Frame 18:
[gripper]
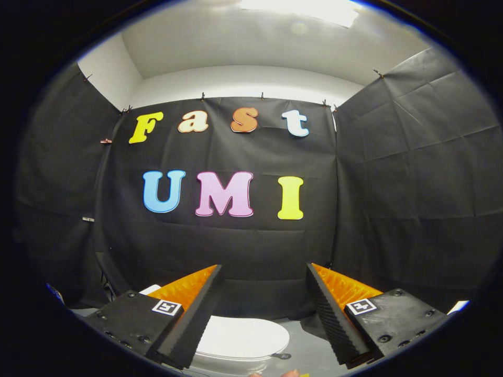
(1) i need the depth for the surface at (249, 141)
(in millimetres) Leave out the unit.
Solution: 1106
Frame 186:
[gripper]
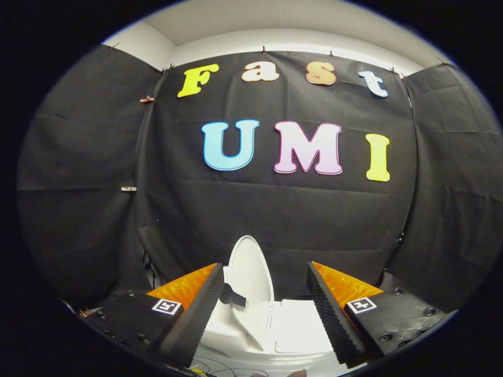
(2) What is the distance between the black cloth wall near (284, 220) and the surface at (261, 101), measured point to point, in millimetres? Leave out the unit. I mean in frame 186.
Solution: 783
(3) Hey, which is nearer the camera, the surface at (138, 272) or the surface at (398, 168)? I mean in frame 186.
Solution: surface at (398, 168)
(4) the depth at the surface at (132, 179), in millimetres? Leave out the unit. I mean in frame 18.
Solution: 1022
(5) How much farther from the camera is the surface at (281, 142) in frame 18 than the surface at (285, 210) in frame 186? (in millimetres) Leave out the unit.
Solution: 221
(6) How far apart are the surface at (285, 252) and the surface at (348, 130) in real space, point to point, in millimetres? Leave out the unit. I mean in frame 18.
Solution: 963
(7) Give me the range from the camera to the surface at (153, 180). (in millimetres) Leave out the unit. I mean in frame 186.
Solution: 998
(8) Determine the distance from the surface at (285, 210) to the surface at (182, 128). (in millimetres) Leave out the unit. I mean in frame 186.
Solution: 850
